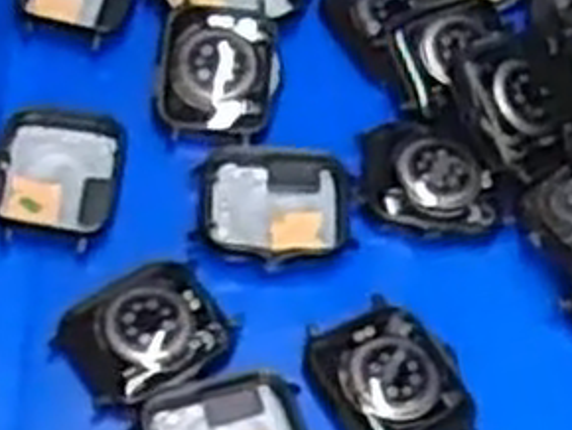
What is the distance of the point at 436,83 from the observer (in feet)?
1.52

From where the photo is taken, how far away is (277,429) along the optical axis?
0.40 metres

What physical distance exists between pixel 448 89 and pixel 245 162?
0.07 metres

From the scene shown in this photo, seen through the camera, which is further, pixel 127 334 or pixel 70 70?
pixel 70 70

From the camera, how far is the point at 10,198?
0.43 metres

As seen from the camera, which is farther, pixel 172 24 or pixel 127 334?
pixel 172 24

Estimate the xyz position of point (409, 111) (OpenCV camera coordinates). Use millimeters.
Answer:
(38, -32, 461)

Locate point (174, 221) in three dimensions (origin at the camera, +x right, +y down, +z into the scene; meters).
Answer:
(-0.033, 0.002, 0.438)

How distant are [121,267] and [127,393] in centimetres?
4.2

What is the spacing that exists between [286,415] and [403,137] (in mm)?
101

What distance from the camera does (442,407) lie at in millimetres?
406

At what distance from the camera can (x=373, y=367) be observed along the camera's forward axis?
411 mm

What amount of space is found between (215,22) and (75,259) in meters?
0.09

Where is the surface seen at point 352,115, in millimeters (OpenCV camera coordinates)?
(20, -31, 463)

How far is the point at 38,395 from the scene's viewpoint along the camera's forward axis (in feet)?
1.33

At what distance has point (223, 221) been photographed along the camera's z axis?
43.7cm

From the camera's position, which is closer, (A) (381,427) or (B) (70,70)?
(A) (381,427)

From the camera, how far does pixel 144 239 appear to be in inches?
17.01

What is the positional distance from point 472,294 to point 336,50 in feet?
0.31

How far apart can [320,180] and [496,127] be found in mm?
55

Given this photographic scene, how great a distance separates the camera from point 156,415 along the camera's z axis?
40.1cm
